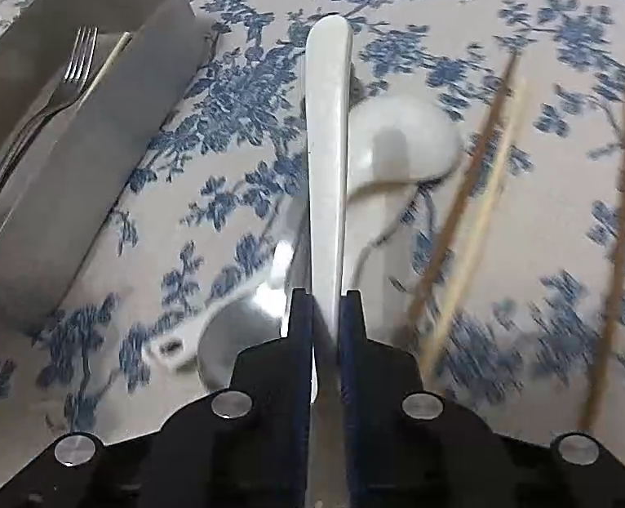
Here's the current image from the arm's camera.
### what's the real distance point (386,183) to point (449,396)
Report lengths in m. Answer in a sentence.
A string stretched from point (386,183) to point (449,396) would measure 0.089 m.

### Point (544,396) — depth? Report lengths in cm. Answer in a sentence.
The distance between the lens and point (544,396) is 16.5 cm.

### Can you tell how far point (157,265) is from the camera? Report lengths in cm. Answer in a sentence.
The distance between the lens and point (157,265) is 21.9 cm.

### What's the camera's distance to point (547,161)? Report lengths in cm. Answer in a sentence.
Seen from the camera, point (547,161) lies at a depth of 20.7 cm.

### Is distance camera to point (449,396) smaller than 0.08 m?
No

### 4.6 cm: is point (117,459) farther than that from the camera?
Yes

